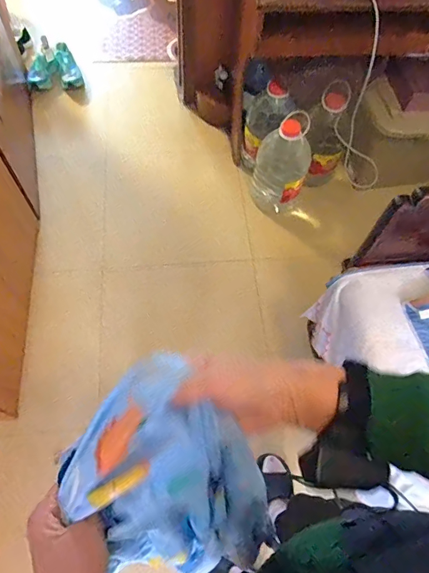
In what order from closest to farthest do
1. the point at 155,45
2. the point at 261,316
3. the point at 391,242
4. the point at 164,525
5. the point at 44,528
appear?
the point at 44,528
the point at 164,525
the point at 391,242
the point at 261,316
the point at 155,45

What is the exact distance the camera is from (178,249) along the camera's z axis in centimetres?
177.1

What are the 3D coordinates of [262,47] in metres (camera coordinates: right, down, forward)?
(0.182, -0.908, 1.545)

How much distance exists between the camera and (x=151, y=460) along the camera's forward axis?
0.31 m

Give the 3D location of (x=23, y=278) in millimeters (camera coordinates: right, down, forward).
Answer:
(-692, -27, 1476)

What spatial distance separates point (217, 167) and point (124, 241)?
0.62 meters

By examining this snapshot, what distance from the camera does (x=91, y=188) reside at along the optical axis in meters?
1.96

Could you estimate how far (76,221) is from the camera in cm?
186.1

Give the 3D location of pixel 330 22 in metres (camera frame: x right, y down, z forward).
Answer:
(0.403, -0.918, 1.418)

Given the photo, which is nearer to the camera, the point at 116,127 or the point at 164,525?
the point at 164,525

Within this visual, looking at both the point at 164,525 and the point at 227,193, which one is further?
the point at 227,193

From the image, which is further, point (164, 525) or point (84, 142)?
point (84, 142)

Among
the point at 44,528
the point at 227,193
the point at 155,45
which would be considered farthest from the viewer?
the point at 155,45

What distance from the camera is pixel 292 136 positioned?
153.8cm

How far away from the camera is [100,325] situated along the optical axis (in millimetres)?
1658

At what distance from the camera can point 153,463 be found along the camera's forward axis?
31.5cm

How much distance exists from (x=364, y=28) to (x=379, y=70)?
1.021ft

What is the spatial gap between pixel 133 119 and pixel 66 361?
1249mm

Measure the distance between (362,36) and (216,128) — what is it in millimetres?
894

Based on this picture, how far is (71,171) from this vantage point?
2062 millimetres

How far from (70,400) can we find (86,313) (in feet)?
1.11

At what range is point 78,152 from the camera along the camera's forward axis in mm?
2093

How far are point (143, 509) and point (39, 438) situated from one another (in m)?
1.34
